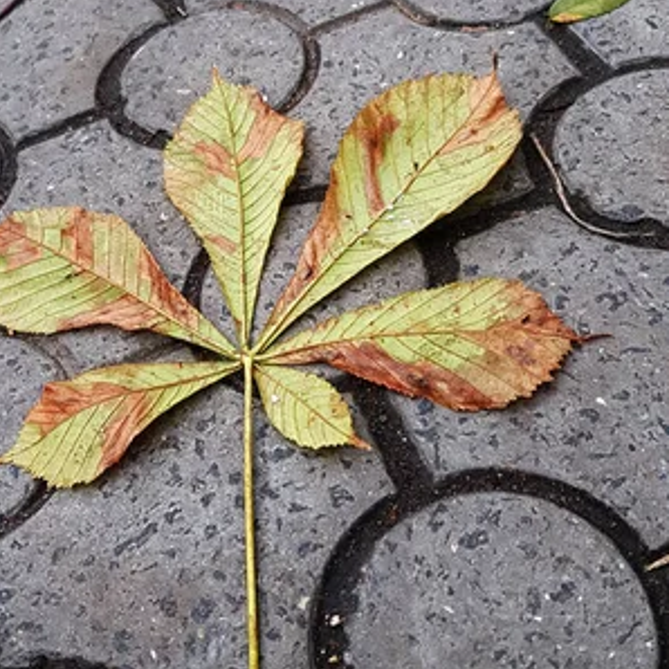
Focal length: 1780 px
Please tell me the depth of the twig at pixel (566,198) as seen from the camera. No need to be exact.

The twig at pixel (566,198) sits about 62 centimeters away.

